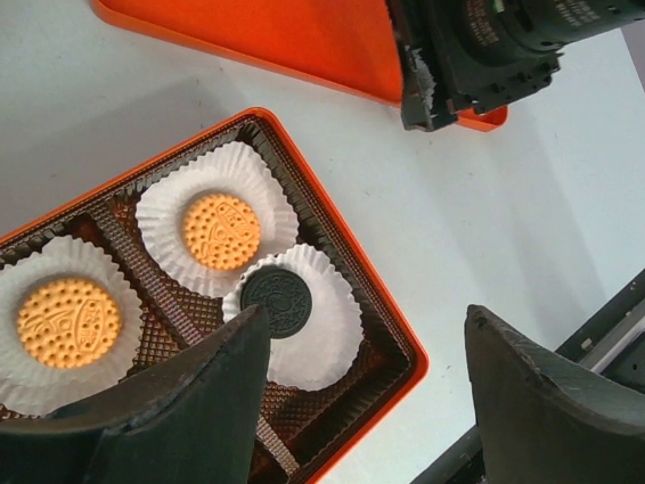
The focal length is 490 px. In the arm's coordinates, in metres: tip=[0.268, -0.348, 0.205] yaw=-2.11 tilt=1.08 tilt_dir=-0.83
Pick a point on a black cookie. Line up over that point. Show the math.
Black cookie: pixel (277, 289)
Going straight down, the gripper lands at: (229, 317)
Error right in the picture ≈ 0.026 m
Error up in the picture ≈ 0.017 m
Picture right, in the arm's axes = (cos(yaw), sin(yaw)) = (cos(-2.11), sin(-2.11)) = (-0.513, -0.858)
Picture up, in the arm's axes = (-sin(yaw), cos(yaw)) = (0.858, -0.513)
Move = error right × picture right + error up × picture up = 0.026 × (-0.513, -0.858) + 0.017 × (0.858, -0.513) = (0.001, -0.031) m
New position = tip + move = (0.268, -0.348) + (0.001, -0.031) = (0.269, -0.379) m
Length of the move = √(0.001² + (-0.031)²) = 0.031 m
Lined up before moving (within 0.02 m)? 0.031 ≥ 0.02, so no
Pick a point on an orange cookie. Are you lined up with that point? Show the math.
Orange cookie: pixel (68, 319)
Going straight down, the gripper lands at: (229, 317)
Error right in the picture ≈ -0.089 m
Error up in the picture ≈ -0.001 m
Picture right, in the arm's axes = (cos(yaw), sin(yaw)) = (cos(-2.11), sin(-2.11)) = (-0.513, -0.858)
Picture up, in the arm's axes = (-sin(yaw), cos(yaw)) = (0.858, -0.513)
Move = error right × picture right + error up × picture up = -0.089 × (-0.513, -0.858) + (-0.001) × (0.858, -0.513) = (0.045, 0.077) m
New position = tip + move = (0.268, -0.348) + (0.045, 0.077) = (0.313, -0.271) m
Length of the move = √(0.045² + 0.077²) = 0.089 m
Lined up (within 0.02 m)? 0.089 ≥ 0.02, so no
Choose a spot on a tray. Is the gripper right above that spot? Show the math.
Tray: pixel (317, 421)
Going straight down, the gripper lands at: (229, 317)
Error right in the picture ≈ 0.055 m
Error up in the picture ≈ -0.069 m
Picture right, in the arm's axes = (cos(yaw), sin(yaw)) = (cos(-2.11), sin(-2.11)) = (-0.513, -0.858)
Picture up, in the arm's axes = (-sin(yaw), cos(yaw)) = (0.858, -0.513)
Move = error right × picture right + error up × picture up = 0.055 × (-0.513, -0.858) + (-0.069) × (0.858, -0.513) = (-0.087, -0.012) m
New position = tip + move = (0.268, -0.348) + (-0.087, -0.012) = (0.181, -0.360) m
Length of the move = √((-0.087)² + (-0.012)²) = 0.088 m
Lined up (within 0.02 m)? 0.088 ≥ 0.02, so no
